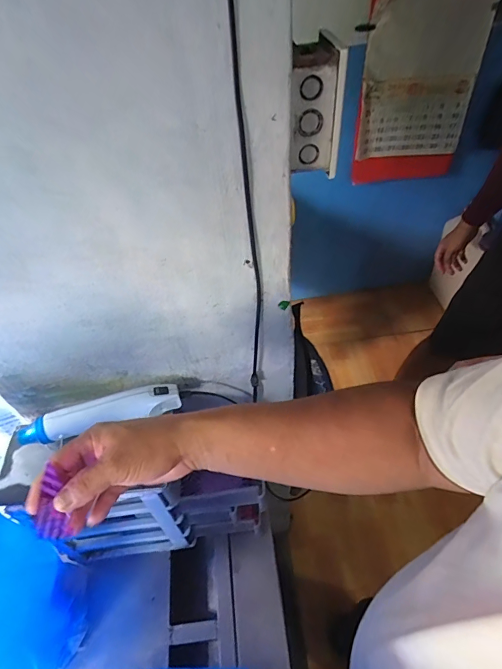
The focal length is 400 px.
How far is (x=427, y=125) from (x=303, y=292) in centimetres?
87.6

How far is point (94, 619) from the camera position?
0.650 m

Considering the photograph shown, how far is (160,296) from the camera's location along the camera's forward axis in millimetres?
491

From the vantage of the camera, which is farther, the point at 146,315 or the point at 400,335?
the point at 400,335

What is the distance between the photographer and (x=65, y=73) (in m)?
0.305

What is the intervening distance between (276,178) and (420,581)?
0.388 metres

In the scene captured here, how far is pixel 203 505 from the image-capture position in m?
0.617

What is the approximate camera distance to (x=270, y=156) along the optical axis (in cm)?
38.3

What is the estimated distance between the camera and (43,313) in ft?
1.576

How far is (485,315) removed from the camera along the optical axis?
3.830 ft

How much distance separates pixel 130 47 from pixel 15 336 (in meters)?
0.359

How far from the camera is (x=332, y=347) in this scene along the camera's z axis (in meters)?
1.666

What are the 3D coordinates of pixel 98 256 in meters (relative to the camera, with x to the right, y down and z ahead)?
(-0.165, -0.085, 0.434)

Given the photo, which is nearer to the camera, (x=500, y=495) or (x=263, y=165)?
(x=500, y=495)

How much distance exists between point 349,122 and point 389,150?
0.195 m

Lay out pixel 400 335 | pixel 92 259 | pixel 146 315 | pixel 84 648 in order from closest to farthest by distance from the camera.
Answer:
pixel 92 259, pixel 146 315, pixel 84 648, pixel 400 335

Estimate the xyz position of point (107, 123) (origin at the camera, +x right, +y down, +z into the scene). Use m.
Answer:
(-0.119, -0.176, 0.334)

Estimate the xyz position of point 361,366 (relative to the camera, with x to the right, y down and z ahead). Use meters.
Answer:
(0.447, 0.129, 1.625)

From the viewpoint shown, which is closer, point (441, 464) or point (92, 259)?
point (441, 464)

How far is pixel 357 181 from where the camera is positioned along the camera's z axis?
4.586 feet

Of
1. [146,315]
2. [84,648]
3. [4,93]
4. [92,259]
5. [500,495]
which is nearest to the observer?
[500,495]

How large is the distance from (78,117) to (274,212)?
0.654 ft

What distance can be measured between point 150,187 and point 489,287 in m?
1.064
